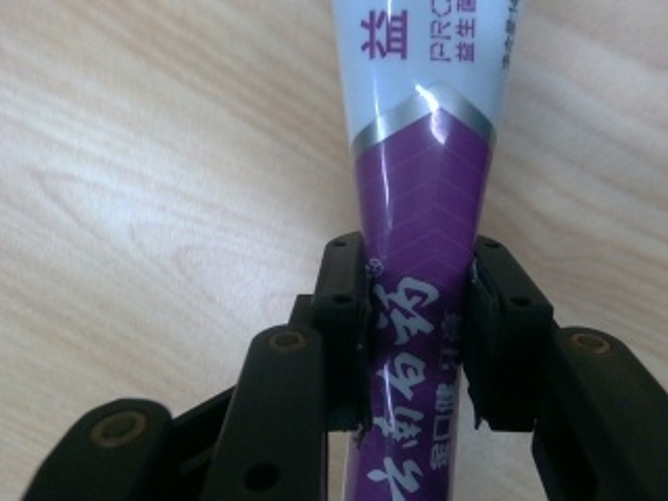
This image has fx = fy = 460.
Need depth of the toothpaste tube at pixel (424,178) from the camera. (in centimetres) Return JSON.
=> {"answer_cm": 8.0}
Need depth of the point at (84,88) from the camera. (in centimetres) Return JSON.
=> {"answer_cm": 13.6}
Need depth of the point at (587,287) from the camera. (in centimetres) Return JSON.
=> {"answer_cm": 13.5}
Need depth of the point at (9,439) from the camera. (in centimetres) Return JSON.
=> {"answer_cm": 15.7}
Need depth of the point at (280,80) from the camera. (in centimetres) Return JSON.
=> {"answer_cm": 13.1}
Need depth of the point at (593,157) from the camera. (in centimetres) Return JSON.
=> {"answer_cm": 12.9}
